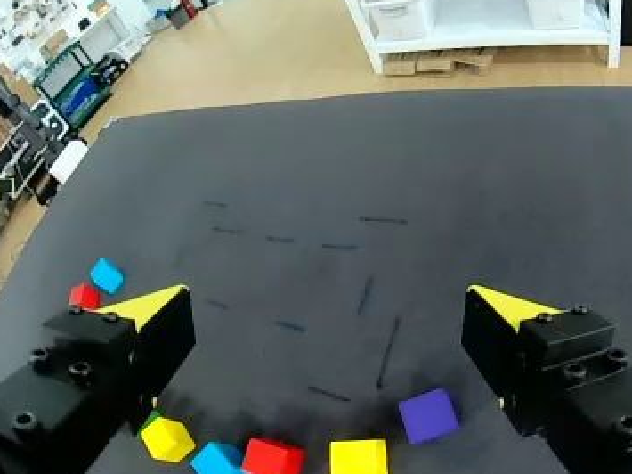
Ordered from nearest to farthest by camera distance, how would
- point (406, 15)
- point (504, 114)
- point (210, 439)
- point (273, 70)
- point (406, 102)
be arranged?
point (210, 439) → point (504, 114) → point (406, 102) → point (406, 15) → point (273, 70)

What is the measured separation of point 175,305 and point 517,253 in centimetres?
25.5

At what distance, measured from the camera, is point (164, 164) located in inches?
22.39

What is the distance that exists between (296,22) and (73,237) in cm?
236.9

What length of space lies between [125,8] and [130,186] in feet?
15.427

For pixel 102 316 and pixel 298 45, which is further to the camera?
pixel 298 45

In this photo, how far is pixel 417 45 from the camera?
140.7 cm

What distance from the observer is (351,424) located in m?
0.257

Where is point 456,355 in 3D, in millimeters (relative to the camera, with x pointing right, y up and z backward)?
(99, -90, -251)

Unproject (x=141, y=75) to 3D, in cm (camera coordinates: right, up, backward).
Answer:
(-177.7, 151.3, -321.3)

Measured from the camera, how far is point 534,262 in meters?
0.256

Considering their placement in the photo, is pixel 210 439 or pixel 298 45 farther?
pixel 298 45

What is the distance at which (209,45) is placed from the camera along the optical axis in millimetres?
2837

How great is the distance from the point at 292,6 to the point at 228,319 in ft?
9.587

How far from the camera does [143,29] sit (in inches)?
157.29

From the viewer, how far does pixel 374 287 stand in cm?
30.9

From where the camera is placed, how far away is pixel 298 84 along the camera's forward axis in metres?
1.882

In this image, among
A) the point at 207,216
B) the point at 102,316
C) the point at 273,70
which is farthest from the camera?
the point at 273,70

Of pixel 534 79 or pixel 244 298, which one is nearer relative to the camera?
pixel 244 298

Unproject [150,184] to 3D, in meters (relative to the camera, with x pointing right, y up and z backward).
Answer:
(-0.265, 0.074, -0.557)

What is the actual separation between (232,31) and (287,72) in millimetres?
1247

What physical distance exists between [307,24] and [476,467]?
262.1 cm

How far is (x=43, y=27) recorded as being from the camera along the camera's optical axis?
2985 mm
